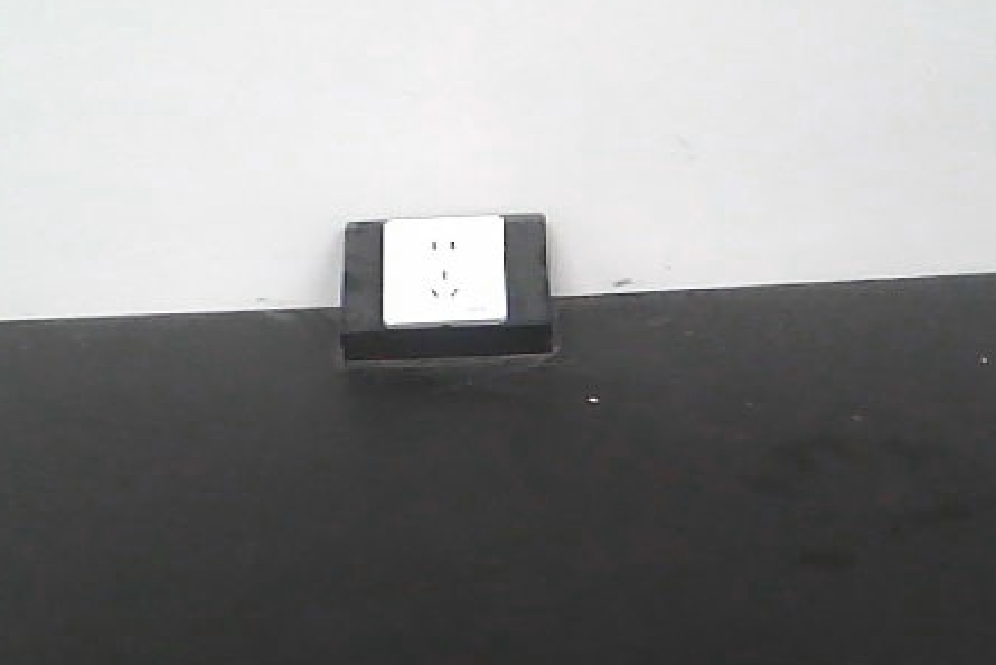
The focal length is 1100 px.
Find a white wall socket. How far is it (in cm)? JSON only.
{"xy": [444, 263], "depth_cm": 76.8}
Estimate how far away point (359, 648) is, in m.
0.536
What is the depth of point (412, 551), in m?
0.594
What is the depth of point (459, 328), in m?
0.751
